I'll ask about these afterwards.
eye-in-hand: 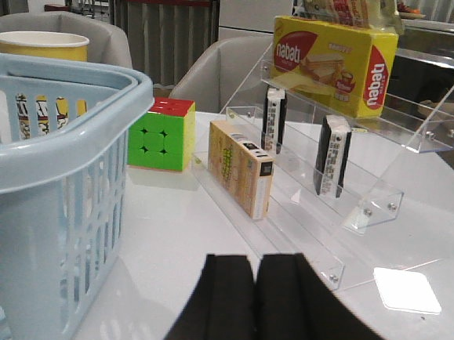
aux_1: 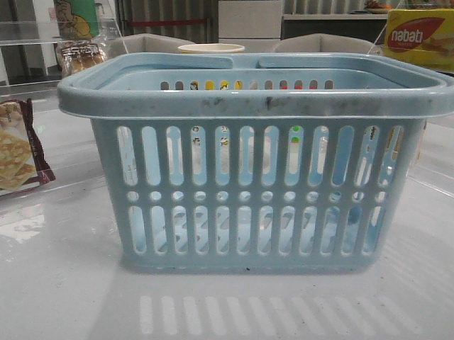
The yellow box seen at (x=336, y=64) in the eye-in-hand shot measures 3.6 inches across.
